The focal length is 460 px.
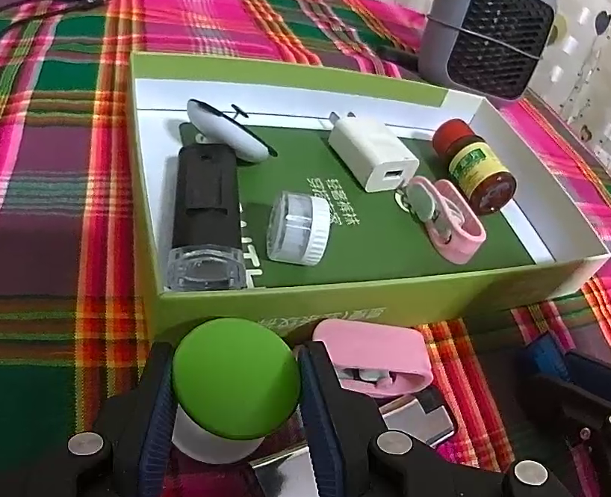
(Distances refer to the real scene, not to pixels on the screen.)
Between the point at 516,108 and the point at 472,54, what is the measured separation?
0.123 metres

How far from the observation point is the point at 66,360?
129mm

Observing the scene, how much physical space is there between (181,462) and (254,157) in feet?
0.427

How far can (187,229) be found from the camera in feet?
0.506

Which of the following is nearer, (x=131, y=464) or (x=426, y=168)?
(x=131, y=464)

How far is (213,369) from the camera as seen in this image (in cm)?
10.8

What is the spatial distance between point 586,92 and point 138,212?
3.191ft

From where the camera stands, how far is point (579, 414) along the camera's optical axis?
0.147 meters

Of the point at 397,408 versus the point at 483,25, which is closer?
the point at 397,408

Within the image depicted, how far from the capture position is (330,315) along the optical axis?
0.496 ft

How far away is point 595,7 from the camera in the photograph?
1.916ft

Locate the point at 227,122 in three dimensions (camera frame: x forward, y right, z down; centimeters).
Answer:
(18.4, -3.2, -5.2)

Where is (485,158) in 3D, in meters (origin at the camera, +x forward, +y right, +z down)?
(0.242, 0.103, -0.049)

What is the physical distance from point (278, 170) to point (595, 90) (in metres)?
0.912

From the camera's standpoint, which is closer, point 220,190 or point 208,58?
point 220,190

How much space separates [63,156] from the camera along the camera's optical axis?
18.7cm

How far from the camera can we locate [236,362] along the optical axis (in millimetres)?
111
